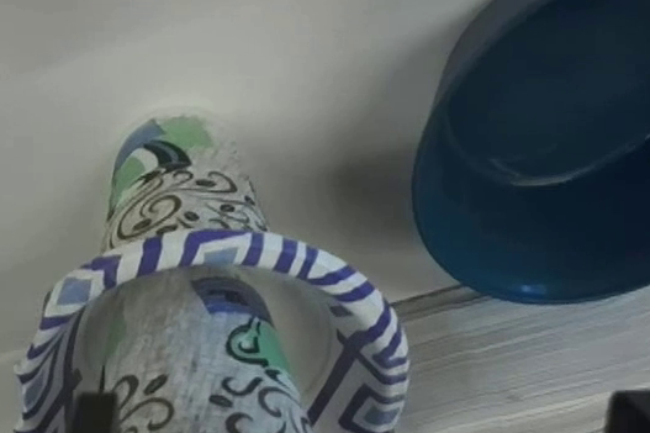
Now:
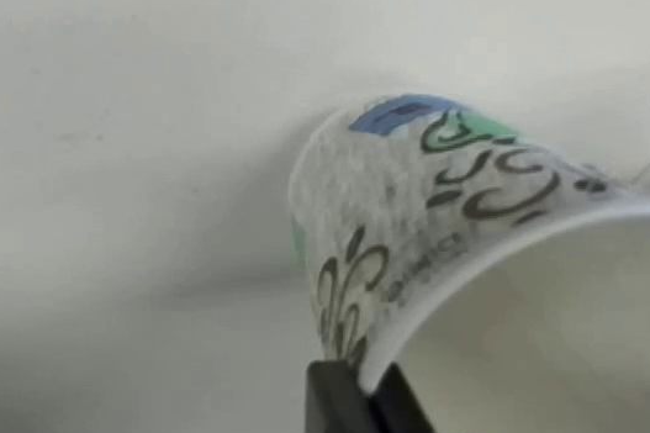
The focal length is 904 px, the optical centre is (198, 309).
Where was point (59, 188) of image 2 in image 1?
out of view
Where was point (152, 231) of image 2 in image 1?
out of view
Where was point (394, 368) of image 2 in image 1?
on the gripper
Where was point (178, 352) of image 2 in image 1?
out of view
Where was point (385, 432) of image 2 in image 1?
on the gripper
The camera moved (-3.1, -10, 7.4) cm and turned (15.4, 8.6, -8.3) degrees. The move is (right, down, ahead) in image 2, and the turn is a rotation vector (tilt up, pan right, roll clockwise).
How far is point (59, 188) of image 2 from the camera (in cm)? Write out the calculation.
Same point in image 1: out of view, so can't triangulate
Estimated depth ≈ 26.4 cm
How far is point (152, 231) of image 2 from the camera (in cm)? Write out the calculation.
Same point in image 1: out of view, so can't triangulate
Estimated depth ≈ 27.4 cm
